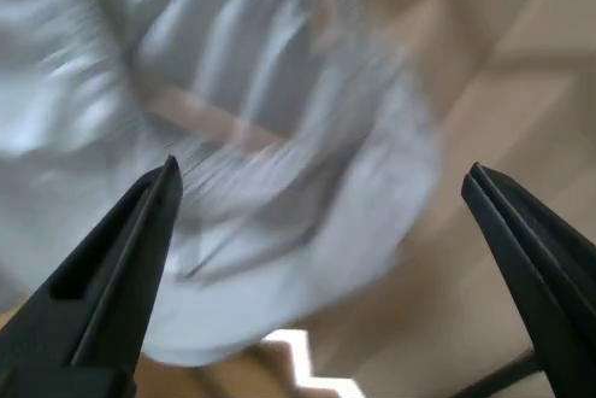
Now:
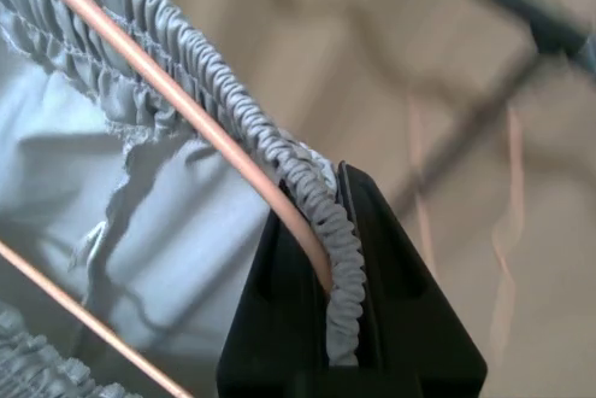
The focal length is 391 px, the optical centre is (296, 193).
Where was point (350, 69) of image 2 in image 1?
[553, 136]
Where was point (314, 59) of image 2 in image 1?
[509, 123]
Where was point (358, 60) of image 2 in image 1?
[565, 128]
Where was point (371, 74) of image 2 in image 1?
[580, 144]
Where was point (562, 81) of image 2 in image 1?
out of view
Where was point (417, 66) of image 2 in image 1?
out of view
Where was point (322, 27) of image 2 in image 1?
[526, 90]
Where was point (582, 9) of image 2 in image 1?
out of view
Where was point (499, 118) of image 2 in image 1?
out of view
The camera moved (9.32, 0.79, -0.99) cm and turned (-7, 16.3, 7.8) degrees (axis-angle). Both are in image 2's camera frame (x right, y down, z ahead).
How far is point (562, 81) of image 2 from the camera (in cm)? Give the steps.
Match in image 1: out of view, so can't triangulate
Depth by eye: about 50.8 cm
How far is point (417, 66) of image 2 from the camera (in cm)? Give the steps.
Match in image 1: out of view, so can't triangulate
Depth by eye: about 57.6 cm
